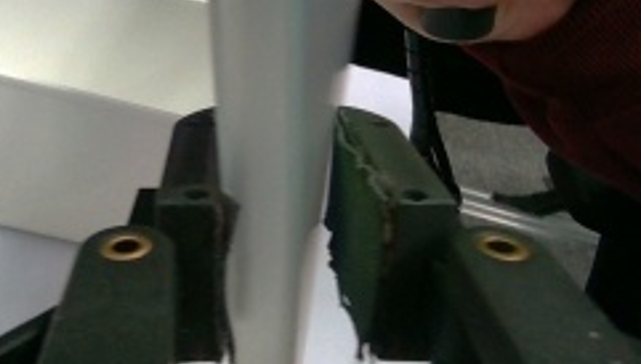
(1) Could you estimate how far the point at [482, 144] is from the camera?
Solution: 1642 mm
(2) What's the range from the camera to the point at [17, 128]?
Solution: 209 mm
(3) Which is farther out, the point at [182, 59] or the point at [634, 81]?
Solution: the point at [182, 59]
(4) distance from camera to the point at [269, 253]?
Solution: 91 mm
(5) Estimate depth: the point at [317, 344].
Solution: 269 mm
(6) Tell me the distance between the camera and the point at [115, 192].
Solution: 233 mm
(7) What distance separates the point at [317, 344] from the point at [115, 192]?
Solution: 113 mm
